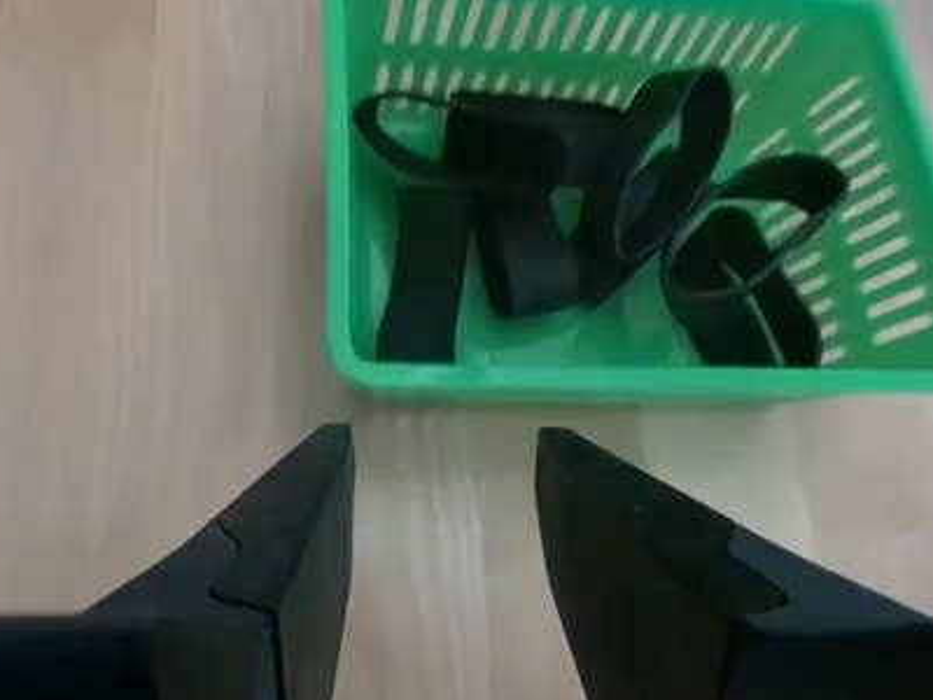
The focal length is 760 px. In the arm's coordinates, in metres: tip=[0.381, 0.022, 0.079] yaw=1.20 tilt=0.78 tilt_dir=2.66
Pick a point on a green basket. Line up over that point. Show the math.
Green basket: at (453, 19)
Spot straight below the gripper: (383, 540)
Error right in the picture: about 0.013 m
Error up in the picture: about 0.127 m
Picture right, in the arm's axes = (cos(yaw), sin(yaw)) = (cos(1.20), sin(1.20)) = (0.362, 0.932)
Picture up, in the arm's axes = (-sin(yaw), cos(yaw)) = (-0.932, 0.362)
Move = error right * picture right + error up * picture up = 0.013 * (0.362, 0.932) + 0.127 * (-0.932, 0.362) = (-0.114, 0.058) m
Target = tip + move = (0.381, 0.022) + (-0.114, 0.058) = (0.267, 0.080) m
Distance to move = sqrt((-0.114)^2 + 0.058^2) = 0.128 m
Already lined up (within 0.02 m)? 0.128 >= 0.02, so no
